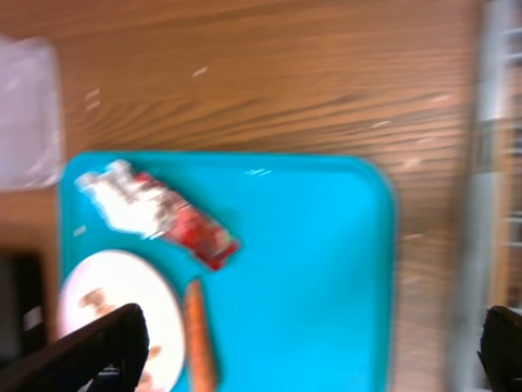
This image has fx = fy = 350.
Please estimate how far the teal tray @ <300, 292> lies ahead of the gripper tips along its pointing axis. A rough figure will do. About 21 centimetres.
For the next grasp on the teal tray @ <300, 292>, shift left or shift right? Left.
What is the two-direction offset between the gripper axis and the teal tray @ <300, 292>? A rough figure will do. Left 1 centimetre / down 16 centimetres.
